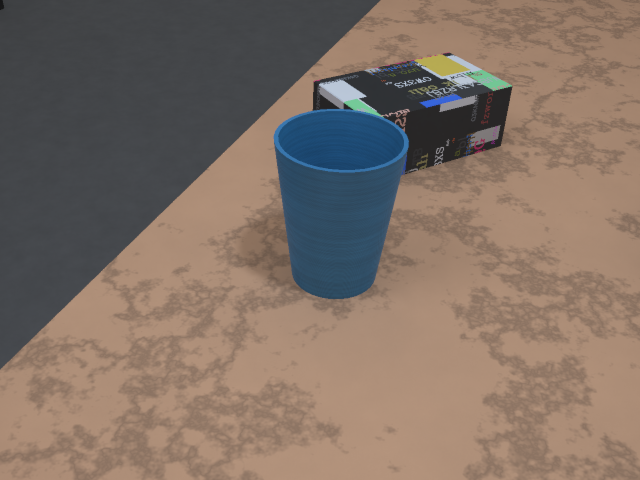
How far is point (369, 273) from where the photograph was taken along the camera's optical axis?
52.7 cm

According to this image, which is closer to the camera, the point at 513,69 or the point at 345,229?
the point at 345,229

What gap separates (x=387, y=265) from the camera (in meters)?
0.56

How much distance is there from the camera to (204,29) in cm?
313.0

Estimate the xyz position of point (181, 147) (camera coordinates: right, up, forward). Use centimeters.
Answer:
(-42.6, 28.5, 228.4)

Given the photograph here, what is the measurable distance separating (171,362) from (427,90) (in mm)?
351

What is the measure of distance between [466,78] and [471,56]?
237 mm

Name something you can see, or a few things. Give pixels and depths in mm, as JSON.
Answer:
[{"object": "cup", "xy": [338, 201], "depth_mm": 469}]

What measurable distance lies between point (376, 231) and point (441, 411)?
0.13 m

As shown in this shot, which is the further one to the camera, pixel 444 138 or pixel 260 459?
pixel 444 138

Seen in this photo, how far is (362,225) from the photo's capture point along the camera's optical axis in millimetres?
487

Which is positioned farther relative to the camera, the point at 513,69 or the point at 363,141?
the point at 513,69

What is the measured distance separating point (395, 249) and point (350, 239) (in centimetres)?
9.8

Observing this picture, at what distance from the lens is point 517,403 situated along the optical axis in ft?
1.49

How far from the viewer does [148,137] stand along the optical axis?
2.33 meters

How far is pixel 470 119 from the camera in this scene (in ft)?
2.24

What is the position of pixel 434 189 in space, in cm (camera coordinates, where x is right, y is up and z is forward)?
(10.1, 4.5, 65.7)

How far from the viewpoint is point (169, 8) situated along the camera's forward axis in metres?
3.33
